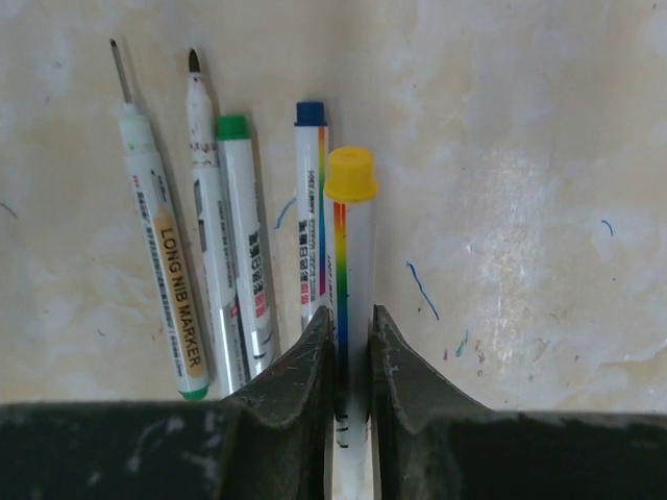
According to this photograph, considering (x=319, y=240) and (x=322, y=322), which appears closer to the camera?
(x=322, y=322)

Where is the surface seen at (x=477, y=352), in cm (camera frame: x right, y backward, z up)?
(5.4, -16.3, -3.8)

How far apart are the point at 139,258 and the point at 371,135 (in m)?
0.096

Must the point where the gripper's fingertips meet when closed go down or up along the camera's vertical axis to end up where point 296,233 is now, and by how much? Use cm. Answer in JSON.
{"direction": "up", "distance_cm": 2.7}

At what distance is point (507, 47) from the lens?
13.5cm

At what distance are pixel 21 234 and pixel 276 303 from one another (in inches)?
3.83

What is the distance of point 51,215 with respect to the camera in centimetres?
17.0

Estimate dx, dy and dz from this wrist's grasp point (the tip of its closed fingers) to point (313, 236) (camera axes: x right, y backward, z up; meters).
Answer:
(-0.014, 0.000, 0.026)

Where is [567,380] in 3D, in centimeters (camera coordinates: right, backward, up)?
(8.8, -16.2, -4.9)

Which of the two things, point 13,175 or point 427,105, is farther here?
point 13,175

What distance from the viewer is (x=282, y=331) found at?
171mm

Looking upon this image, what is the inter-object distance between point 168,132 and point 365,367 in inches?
3.98

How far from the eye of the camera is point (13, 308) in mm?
183

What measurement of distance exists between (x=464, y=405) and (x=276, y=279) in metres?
0.102

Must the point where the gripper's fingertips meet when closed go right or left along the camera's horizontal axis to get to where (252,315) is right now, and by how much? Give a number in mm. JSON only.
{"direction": "left", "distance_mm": 36}

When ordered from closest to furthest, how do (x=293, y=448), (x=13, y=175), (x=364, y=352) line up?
(x=293, y=448), (x=364, y=352), (x=13, y=175)

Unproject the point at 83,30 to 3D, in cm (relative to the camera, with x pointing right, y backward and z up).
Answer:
(-8.0, -15.0, 7.0)

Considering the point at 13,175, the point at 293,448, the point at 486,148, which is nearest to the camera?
the point at 293,448

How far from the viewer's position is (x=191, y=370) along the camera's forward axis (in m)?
0.169

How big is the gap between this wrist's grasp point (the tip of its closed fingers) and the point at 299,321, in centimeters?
2.9

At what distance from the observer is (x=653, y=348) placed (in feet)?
0.506

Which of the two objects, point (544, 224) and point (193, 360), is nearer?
point (544, 224)

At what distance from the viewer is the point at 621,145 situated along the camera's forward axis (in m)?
0.137

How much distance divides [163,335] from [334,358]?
0.296 feet

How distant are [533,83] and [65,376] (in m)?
0.206

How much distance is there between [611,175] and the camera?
140 mm

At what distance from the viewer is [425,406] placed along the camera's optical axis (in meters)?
0.071
